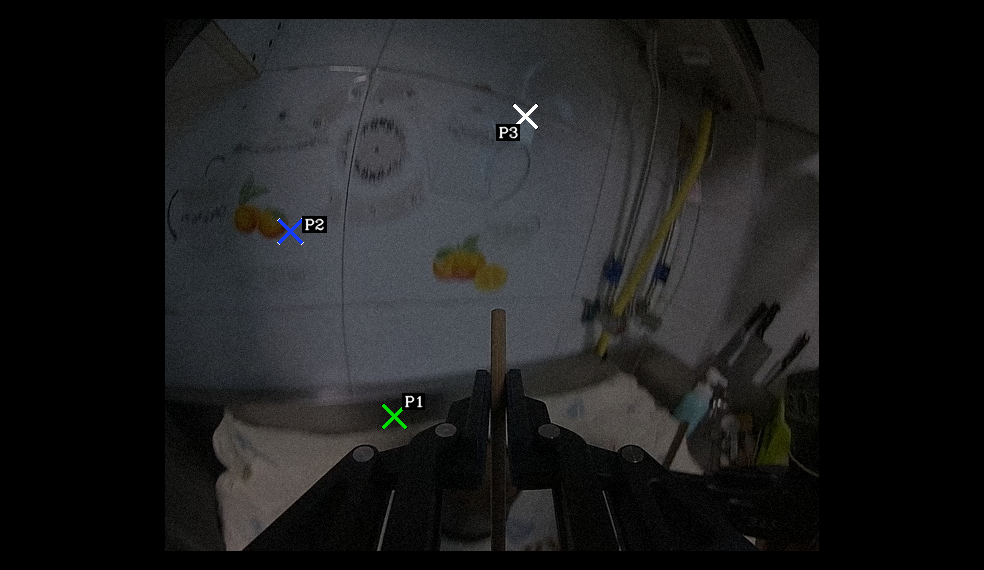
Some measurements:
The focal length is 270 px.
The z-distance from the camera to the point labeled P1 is 0.311 m.
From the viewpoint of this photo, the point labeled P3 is 0.273 m away.
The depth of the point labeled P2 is 0.206 m.
